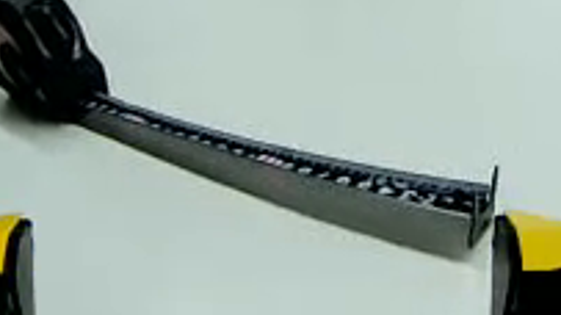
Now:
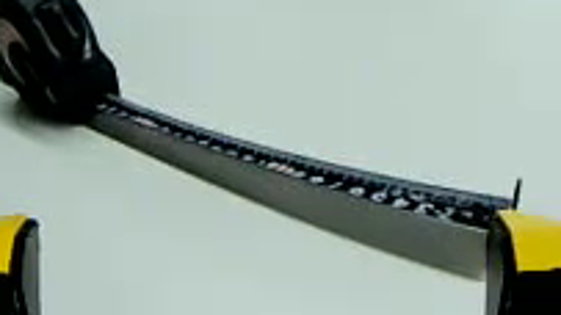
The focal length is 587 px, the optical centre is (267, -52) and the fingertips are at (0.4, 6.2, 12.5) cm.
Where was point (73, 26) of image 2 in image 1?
[62, 27]
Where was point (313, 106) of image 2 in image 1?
[299, 102]
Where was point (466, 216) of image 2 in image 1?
[447, 201]
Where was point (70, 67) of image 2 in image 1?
[60, 67]
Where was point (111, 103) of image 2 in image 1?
[101, 101]
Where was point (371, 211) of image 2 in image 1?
[360, 201]
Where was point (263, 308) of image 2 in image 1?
[261, 295]
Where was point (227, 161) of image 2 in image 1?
[219, 156]
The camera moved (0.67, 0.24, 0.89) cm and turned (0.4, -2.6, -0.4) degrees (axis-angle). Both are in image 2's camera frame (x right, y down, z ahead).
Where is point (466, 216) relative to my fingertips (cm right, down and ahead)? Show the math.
Same point in image 1: (447, 201)
Lens distortion: too large to triangulate
Depth by eye ≈ 17.8 cm
Right of the camera ≈ 6.8 cm
Down from the camera ≈ 9.2 cm
From the fingertips = (right, down, depth) - fingertips = (6.8, 9.2, 17.8) - (0.4, 6.2, 12.5) = (6.4, 3.0, 5.3) cm
If I closed now, would that point be between the fingertips? no
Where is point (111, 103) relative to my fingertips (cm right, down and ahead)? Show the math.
Same point in image 1: (101, 101)
Lens distortion: too large to triangulate
Depth by eye ≈ 33.1 cm
Right of the camera ≈ -9.2 cm
Down from the camera ≈ 9.2 cm
From the fingertips = (right, down, depth) - fingertips = (-9.2, 9.2, 33.1) - (0.4, 6.2, 12.5) = (-9.6, 3.0, 20.6) cm
If I closed now, would that point be between the fingertips? no
